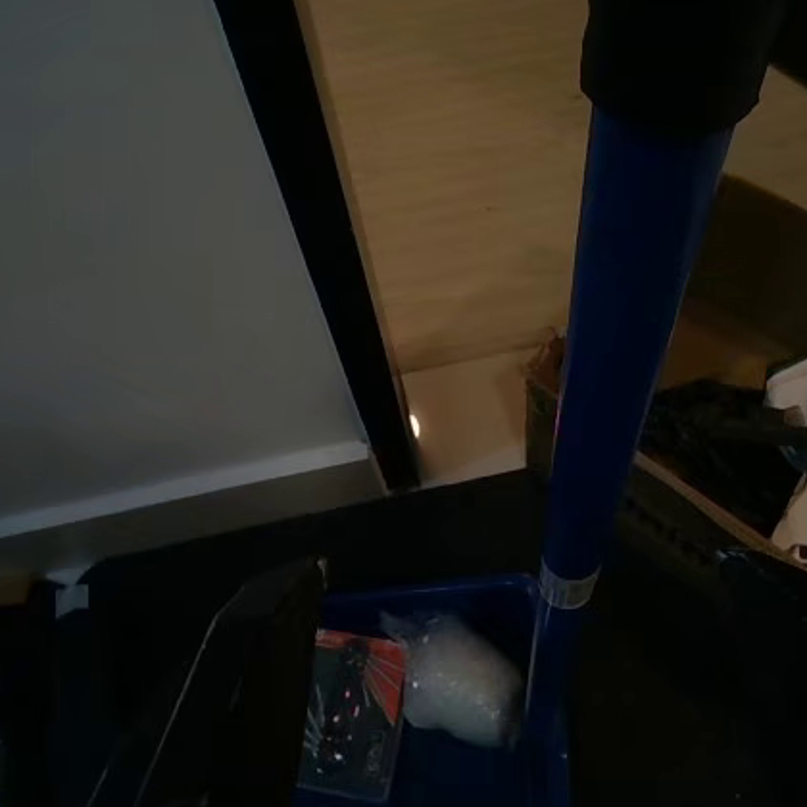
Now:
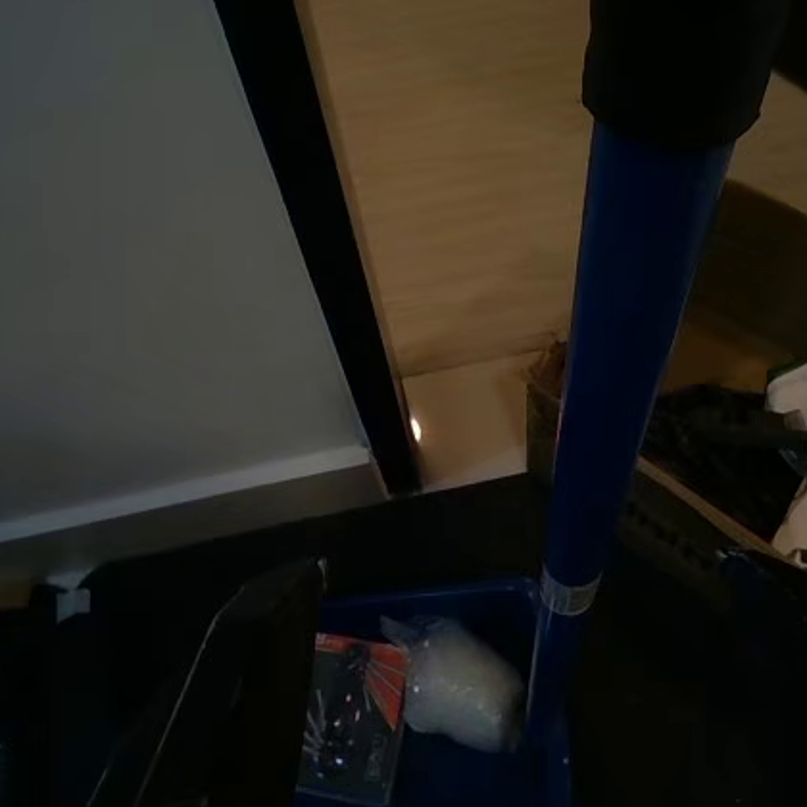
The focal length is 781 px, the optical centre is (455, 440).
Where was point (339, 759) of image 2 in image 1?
[338, 755]
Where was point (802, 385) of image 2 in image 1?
[801, 381]
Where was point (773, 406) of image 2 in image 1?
[772, 402]
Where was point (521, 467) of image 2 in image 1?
[520, 463]
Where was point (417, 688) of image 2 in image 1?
[417, 684]
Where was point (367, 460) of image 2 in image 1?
[366, 455]
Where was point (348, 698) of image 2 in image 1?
[347, 693]
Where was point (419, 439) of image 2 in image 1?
[418, 435]
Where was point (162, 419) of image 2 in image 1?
[161, 415]
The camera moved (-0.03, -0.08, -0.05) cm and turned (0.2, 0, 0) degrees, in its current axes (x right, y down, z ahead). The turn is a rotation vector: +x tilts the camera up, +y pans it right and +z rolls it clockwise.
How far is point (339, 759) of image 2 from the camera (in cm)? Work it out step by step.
Match in image 1: (338, 755)
Lens distortion: small
Corrected for the turn = (338, 755) rotated by (-0.2, 0, 0) degrees = (338, 758)
Shift in x = 338 − 339 = -1 px, too small to triangulate
Depth by eye ≈ 60.8 cm
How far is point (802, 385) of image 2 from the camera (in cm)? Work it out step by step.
Match in image 1: (801, 381)
Lens distortion: small
Corrected for the turn = (801, 381) rotated by (-0.2, 0, 0) degrees = (801, 384)
Shift in x = 801 − 802 = -1 px, too small to triangulate
Depth by eye ≈ 67.0 cm
